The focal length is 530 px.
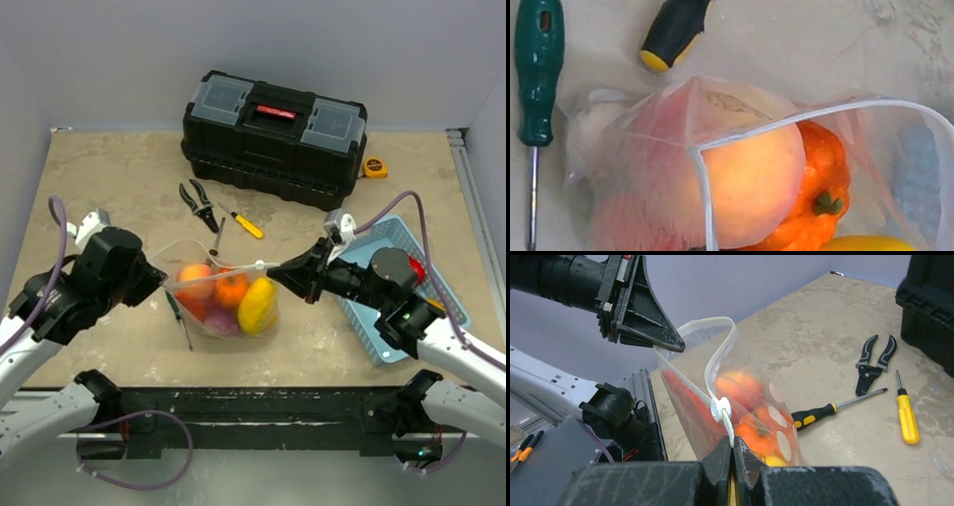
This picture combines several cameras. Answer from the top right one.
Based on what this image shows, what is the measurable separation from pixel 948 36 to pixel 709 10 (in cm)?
27.4

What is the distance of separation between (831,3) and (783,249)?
0.772 ft

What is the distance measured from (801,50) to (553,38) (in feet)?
0.66

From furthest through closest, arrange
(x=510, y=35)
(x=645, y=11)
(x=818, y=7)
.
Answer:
(x=818, y=7), (x=645, y=11), (x=510, y=35)

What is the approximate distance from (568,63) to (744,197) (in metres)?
0.17

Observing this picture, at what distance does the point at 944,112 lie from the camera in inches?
21.47

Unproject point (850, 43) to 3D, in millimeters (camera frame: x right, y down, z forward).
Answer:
(101, -69, 459)

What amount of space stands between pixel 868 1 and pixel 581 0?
24.9 centimetres

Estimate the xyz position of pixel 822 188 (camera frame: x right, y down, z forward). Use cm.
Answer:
(4.7, 3.3, 27.4)

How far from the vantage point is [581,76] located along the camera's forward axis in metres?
0.34

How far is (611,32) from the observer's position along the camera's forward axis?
1.132 feet

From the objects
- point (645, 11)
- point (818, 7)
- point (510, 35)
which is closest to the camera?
point (510, 35)

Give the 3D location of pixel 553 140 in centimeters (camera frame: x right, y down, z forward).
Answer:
(-11.1, 1.0, 33.4)

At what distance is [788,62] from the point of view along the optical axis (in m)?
0.42

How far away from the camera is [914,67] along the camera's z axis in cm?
50.9

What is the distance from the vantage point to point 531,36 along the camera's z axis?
0.971 feet

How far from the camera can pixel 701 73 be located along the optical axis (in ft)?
1.26

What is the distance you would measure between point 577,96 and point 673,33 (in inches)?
2.84

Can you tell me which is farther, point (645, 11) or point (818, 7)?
point (818, 7)

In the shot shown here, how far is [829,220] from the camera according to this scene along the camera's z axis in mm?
290

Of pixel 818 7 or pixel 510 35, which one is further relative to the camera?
pixel 818 7

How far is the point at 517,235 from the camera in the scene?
329 mm

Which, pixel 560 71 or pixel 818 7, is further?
pixel 818 7
